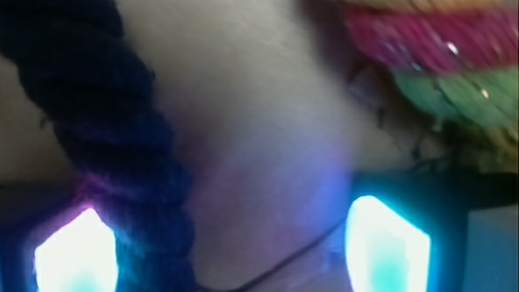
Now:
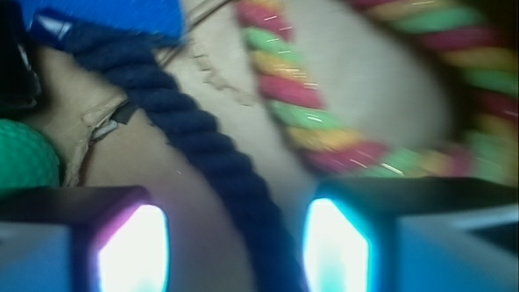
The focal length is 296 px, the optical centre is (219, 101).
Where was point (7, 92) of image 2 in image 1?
out of view
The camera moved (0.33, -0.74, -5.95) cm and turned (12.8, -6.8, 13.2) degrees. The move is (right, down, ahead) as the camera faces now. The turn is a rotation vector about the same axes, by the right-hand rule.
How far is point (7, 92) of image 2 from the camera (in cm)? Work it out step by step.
Match in image 1: out of view, so can't triangulate
Estimated depth: about 9.2 cm
